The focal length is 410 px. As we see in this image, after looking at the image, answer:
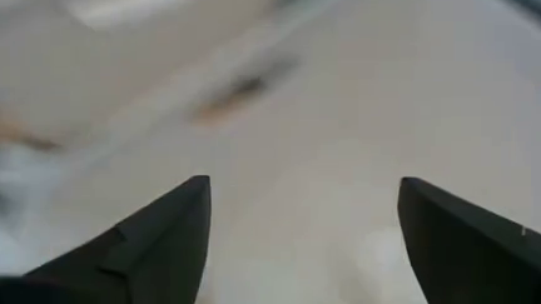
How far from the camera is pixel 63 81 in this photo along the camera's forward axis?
326 mm

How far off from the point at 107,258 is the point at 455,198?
72 millimetres

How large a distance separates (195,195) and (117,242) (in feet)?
0.08

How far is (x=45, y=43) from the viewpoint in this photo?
0.28m

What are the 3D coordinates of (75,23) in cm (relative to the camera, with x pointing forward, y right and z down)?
(27.9, -13.7, -9.1)

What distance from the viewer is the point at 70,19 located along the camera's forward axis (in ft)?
0.90

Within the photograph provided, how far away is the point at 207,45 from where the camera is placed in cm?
38.1

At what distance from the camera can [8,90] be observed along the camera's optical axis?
30.6 cm

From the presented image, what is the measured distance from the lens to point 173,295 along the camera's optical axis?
7.7 centimetres

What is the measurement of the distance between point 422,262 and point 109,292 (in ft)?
0.23

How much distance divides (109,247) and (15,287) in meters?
0.03

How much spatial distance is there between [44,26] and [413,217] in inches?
10.78

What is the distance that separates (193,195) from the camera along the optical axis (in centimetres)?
9.0

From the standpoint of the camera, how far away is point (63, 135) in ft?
1.28

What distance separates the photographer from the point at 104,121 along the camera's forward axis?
407mm

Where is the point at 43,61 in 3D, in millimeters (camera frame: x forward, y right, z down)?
(295, -169, -67)

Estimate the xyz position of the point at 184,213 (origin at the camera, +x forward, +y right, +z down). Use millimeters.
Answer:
(81, -17, 12)
